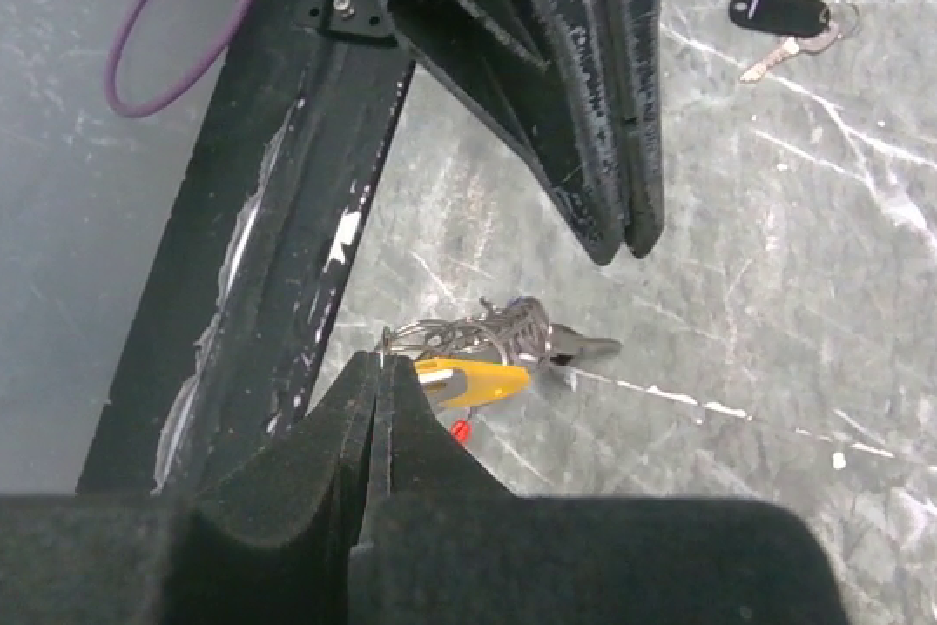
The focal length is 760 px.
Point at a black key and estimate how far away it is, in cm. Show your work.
Position in the image: (777, 13)
Opposite edges: (728, 5), (830, 22)
Apparent span = √((830 - 728)² + (22 - 5)²) = 103 px
Real span ≈ 5.0 cm
Depth = focal length × real span / apparent span = 760 × 5.0 / 103 = 36.9 cm
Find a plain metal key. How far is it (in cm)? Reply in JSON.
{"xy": [812, 46], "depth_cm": 38.5}
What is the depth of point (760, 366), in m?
0.358
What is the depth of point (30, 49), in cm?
51.9
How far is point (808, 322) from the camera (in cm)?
35.6
